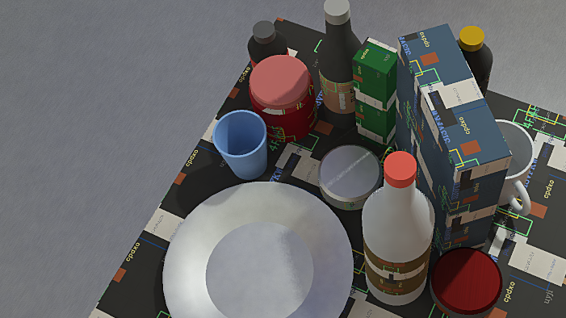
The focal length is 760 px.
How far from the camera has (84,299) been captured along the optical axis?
1770mm

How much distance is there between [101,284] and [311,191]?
36.29 inches

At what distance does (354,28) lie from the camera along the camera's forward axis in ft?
6.714

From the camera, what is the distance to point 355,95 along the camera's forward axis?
0.959 meters

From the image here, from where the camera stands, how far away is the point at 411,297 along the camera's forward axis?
3.014ft

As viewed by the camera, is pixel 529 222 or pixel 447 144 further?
pixel 529 222

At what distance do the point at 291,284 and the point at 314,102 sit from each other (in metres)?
0.246

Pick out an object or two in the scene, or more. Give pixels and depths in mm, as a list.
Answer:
- box (375, 92): 923 mm
- can (466, 283): 902 mm
- jar (283, 98): 979 mm

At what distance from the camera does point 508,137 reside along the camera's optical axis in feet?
3.200

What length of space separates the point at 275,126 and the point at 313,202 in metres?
0.115

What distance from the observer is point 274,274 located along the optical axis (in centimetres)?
96.9

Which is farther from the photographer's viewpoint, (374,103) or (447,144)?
(374,103)

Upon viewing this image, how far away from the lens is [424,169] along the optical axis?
897mm

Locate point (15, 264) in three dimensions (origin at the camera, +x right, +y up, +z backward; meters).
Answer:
(-0.634, -0.250, -1.833)

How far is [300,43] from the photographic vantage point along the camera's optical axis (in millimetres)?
1141

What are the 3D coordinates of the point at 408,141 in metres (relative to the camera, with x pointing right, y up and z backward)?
(0.156, 0.022, -0.938)

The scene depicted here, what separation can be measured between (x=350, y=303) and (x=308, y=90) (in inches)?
10.94
